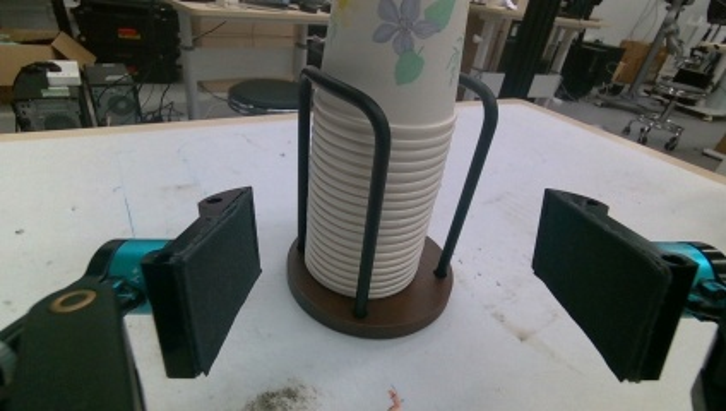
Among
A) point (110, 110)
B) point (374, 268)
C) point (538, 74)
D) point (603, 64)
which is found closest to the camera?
point (374, 268)

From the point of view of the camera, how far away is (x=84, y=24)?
2.078 m

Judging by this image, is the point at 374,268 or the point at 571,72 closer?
the point at 374,268

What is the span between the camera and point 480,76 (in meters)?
2.222

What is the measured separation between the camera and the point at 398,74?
15.1 centimetres

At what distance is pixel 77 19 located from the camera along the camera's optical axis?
6.766 ft

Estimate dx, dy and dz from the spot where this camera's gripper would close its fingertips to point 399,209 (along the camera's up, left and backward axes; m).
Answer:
(0.005, -0.009, -0.072)

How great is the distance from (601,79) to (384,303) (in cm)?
470.1

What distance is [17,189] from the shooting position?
0.905 feet

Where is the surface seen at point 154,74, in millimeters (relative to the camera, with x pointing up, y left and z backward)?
(821, 1306, -2315)

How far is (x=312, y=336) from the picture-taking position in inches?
8.00

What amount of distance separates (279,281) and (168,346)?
16.6 centimetres

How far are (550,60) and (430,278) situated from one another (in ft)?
9.440

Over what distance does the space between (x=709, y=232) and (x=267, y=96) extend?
44.12 inches

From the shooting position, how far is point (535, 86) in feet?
8.000

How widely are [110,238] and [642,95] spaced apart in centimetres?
493.7

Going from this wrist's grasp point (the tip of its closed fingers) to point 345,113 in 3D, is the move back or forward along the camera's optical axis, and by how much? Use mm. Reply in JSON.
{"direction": "forward", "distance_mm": 53}

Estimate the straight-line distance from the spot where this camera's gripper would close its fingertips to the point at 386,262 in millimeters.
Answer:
93

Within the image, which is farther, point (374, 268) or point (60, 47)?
point (60, 47)

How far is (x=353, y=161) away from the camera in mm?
173

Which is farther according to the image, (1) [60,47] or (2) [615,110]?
(2) [615,110]

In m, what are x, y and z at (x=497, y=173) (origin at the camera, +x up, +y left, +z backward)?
(0.036, -0.151, -0.418)

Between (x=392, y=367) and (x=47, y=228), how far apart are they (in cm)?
24.3

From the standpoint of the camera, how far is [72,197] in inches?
10.87

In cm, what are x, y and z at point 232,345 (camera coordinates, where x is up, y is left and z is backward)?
(-7.2, 6.8, -19.2)

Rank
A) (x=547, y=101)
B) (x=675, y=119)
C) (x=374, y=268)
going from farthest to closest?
(x=675, y=119), (x=547, y=101), (x=374, y=268)

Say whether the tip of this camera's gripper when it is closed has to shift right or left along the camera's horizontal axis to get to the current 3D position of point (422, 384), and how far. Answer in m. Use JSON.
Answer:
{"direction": "right", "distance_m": 0.020}
